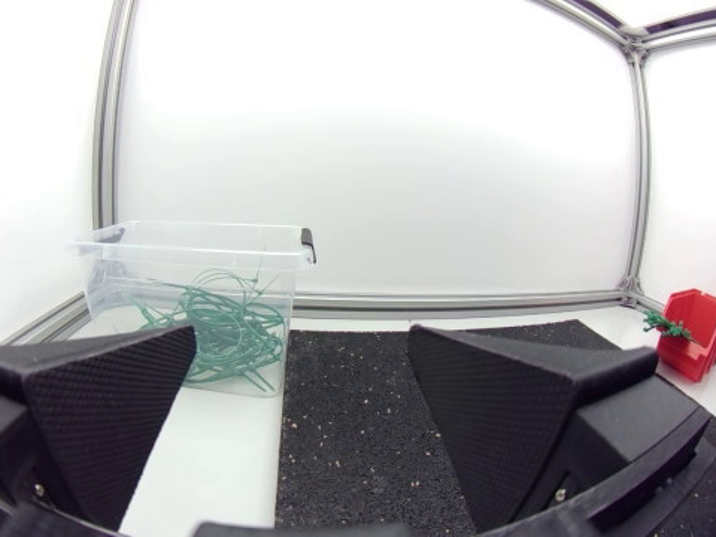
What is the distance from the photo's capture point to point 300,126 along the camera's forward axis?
1.825 ft

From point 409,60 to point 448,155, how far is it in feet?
0.654

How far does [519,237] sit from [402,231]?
28.3 centimetres

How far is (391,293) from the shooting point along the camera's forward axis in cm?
67.2

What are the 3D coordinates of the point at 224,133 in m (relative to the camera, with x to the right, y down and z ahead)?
(-0.233, -0.241, 0.535)

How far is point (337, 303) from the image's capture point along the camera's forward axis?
2.004ft

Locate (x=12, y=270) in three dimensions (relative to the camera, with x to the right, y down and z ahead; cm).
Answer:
(-46.0, 1.5, 27.8)

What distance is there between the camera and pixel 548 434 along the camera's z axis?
0.043m

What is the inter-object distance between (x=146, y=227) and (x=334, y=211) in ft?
1.075

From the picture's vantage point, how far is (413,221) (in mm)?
641

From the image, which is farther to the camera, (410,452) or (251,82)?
(251,82)

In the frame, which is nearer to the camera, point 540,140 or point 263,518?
point 263,518

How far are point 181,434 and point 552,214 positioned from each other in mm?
809

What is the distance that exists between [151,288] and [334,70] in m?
0.483

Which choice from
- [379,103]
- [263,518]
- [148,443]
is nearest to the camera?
[148,443]

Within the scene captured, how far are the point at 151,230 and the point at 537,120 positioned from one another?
0.791 meters

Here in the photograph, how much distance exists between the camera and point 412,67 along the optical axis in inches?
21.98

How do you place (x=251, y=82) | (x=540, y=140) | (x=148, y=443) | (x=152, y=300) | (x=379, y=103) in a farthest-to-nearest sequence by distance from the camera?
(x=540, y=140) > (x=379, y=103) > (x=251, y=82) > (x=152, y=300) > (x=148, y=443)

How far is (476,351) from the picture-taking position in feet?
0.214

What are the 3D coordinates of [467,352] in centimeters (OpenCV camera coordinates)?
(2.4, 1.8, 6.9)

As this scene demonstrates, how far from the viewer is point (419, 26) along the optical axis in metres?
0.535

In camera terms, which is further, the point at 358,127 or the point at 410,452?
the point at 358,127

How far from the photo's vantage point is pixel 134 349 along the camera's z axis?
5.7cm
